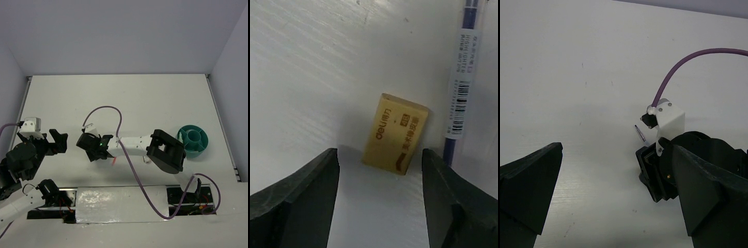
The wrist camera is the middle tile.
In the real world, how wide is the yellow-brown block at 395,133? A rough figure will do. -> 2 centimetres
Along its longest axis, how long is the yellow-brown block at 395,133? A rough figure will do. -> 3 centimetres
